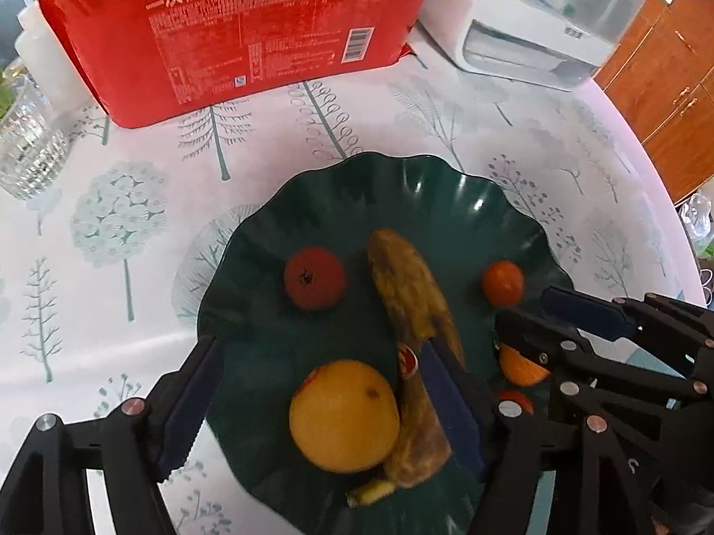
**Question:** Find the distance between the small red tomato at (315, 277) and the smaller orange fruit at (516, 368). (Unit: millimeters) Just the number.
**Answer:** 128

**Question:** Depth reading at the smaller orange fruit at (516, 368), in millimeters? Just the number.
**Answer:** 155

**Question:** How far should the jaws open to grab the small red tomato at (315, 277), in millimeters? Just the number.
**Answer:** 32

